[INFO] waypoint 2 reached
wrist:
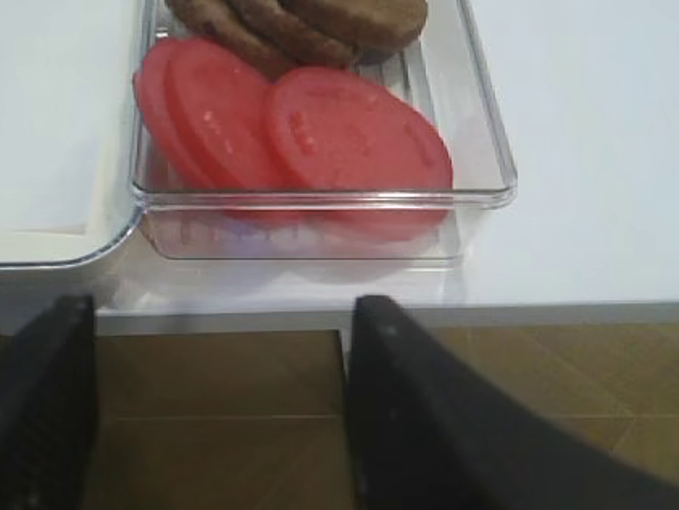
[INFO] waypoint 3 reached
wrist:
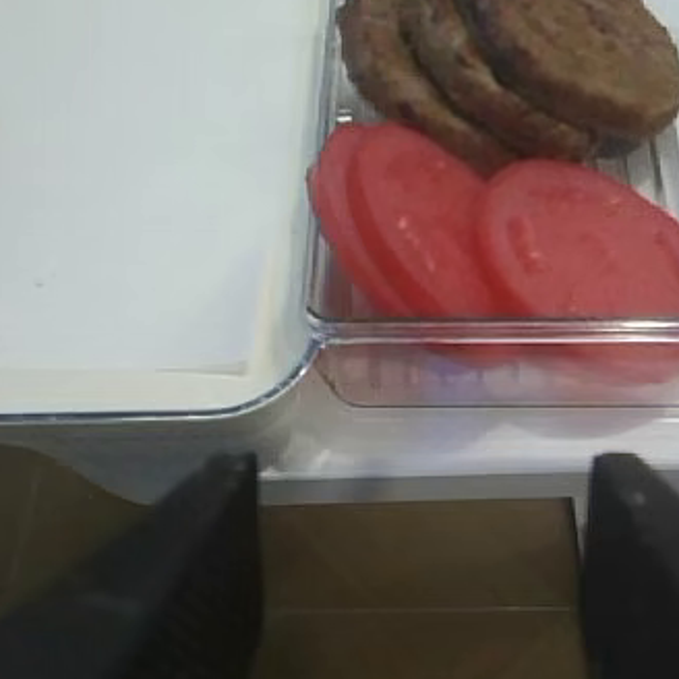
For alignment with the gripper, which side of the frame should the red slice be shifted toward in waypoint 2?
right
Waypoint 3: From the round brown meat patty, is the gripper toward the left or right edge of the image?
left
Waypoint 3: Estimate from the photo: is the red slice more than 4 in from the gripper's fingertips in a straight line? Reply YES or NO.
YES
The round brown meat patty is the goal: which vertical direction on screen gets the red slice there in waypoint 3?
up
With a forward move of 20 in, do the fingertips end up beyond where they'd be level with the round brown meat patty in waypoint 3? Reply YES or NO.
YES
